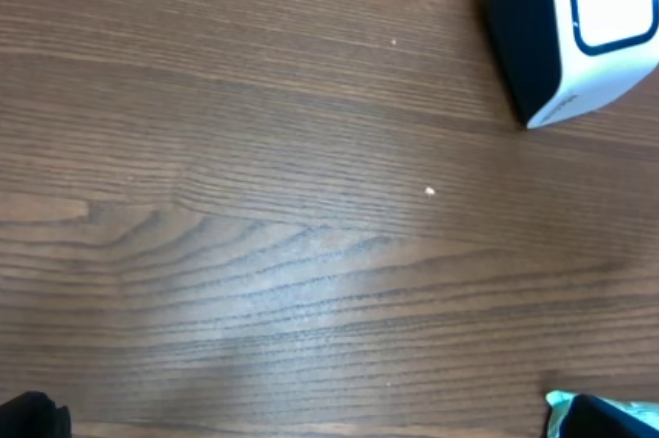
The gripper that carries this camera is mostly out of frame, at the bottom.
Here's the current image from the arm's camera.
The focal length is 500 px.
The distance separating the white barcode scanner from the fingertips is 32.0 cm.
